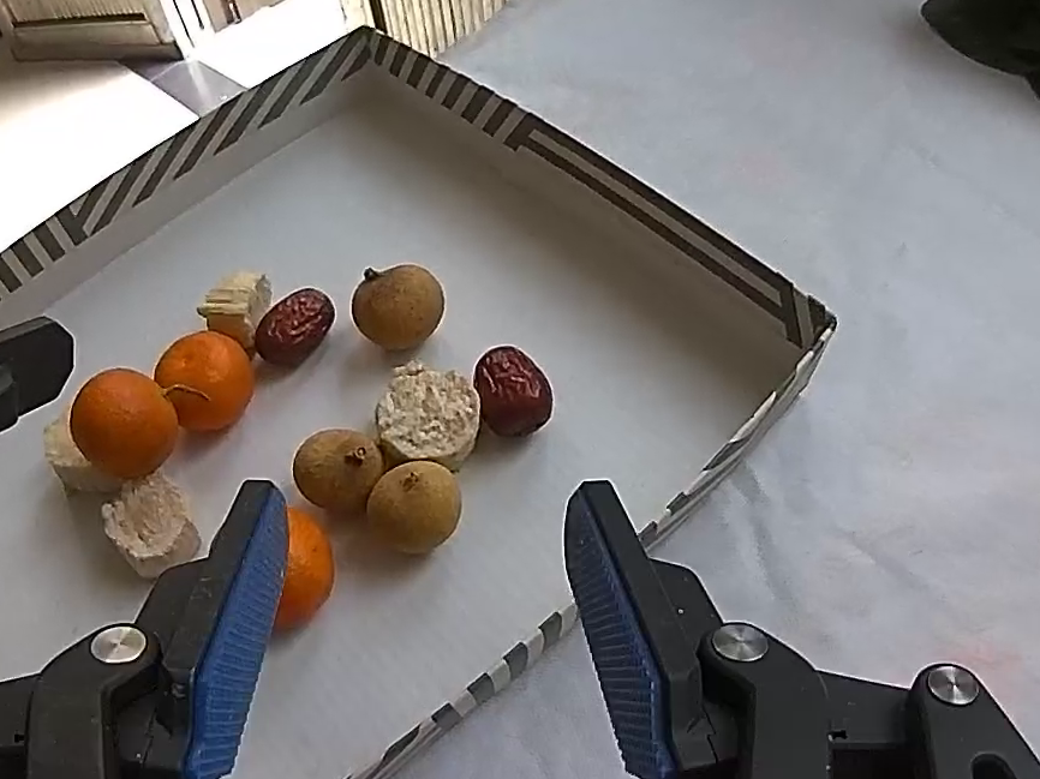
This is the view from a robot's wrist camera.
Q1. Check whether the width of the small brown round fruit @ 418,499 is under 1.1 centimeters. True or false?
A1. False

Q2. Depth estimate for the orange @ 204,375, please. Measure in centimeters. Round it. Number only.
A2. 21

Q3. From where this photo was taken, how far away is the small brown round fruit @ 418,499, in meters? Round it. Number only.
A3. 0.18

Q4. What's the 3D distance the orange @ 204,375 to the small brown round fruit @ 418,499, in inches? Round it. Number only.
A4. 3

